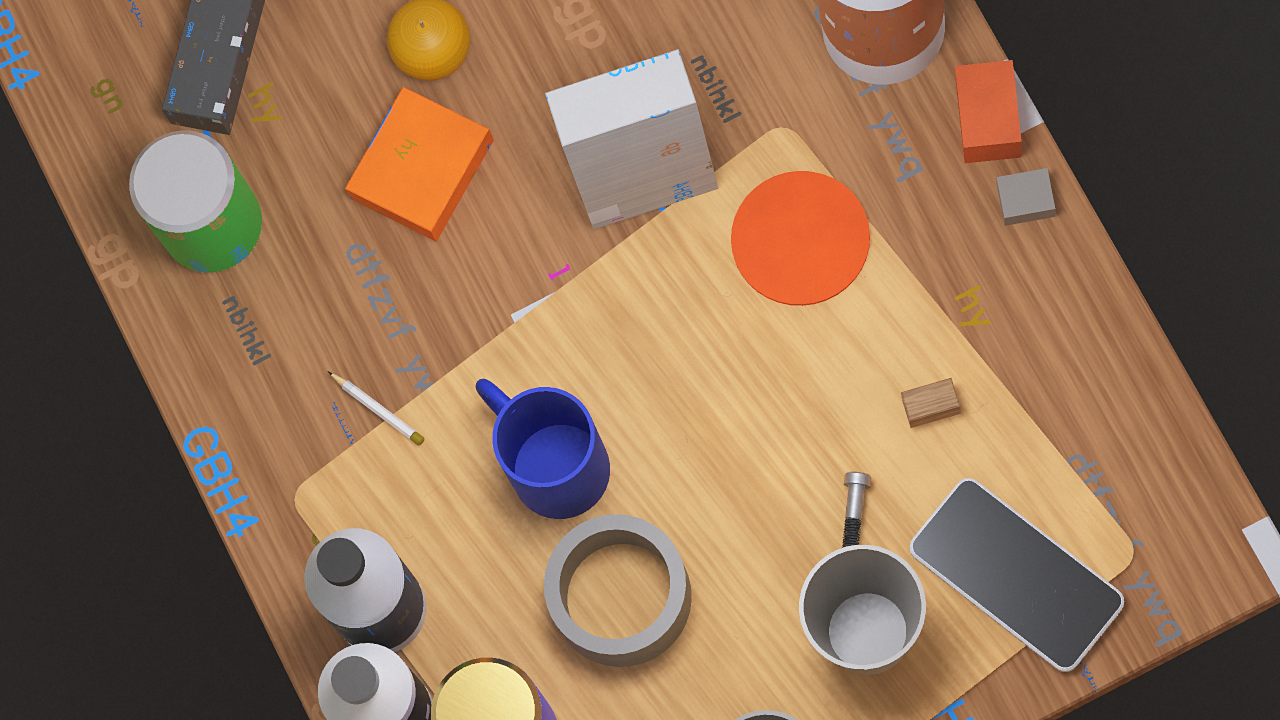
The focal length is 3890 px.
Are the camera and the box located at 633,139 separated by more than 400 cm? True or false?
false
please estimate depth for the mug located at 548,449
around 273 cm
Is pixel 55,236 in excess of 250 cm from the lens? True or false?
true
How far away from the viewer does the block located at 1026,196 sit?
around 273 cm
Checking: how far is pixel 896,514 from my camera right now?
around 269 cm
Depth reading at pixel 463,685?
around 258 cm
